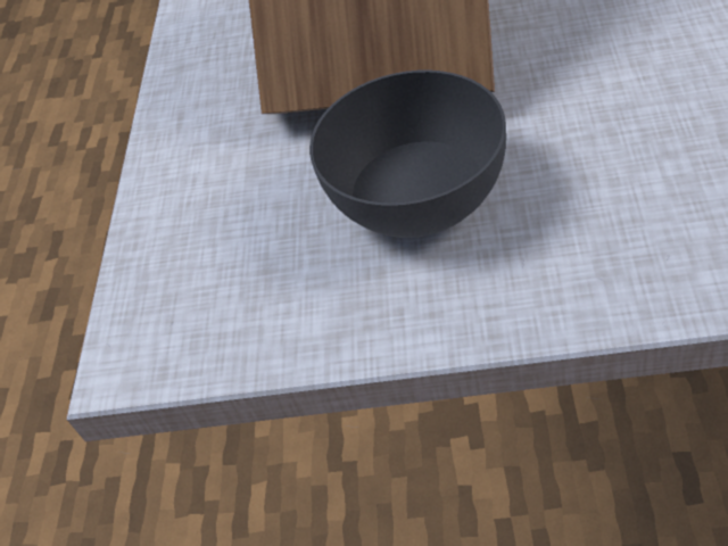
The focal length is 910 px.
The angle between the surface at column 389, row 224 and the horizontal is 76°.
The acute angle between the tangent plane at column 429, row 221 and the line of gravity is 14°.
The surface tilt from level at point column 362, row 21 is 50°.
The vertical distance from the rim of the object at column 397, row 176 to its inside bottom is 4 centimetres.
